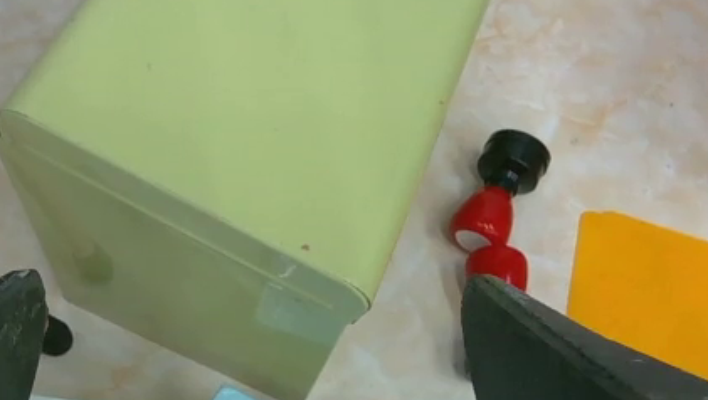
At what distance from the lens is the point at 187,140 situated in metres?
0.25

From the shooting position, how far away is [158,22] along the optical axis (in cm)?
26.5

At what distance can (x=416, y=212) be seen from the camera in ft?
1.57

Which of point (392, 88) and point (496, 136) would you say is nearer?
point (392, 88)

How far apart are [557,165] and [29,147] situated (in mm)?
367

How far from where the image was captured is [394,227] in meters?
0.27

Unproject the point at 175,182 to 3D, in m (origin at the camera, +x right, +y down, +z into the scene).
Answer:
(-0.061, -0.006, 0.241)

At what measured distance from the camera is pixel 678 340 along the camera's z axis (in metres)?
0.47

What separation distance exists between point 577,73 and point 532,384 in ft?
1.57

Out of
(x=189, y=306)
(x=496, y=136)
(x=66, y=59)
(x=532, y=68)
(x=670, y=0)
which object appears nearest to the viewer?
(x=66, y=59)

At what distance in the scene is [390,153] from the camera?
275mm

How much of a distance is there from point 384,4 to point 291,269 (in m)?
0.12

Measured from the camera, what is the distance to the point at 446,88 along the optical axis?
0.30 meters

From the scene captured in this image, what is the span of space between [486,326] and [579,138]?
418 mm

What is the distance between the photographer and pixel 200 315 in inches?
12.96

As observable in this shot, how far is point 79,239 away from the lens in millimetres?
311

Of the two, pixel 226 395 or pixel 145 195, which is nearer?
pixel 145 195

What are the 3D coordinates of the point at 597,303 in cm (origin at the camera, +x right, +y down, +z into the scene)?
(14.6, 6.3, 47.0)

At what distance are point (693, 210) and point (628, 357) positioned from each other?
45.3 centimetres

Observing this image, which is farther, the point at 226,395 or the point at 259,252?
the point at 226,395

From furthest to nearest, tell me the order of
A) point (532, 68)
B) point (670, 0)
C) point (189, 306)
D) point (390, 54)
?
1. point (670, 0)
2. point (532, 68)
3. point (189, 306)
4. point (390, 54)

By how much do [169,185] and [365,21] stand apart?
111 mm

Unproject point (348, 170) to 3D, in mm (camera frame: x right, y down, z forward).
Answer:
(-3, -11, 266)
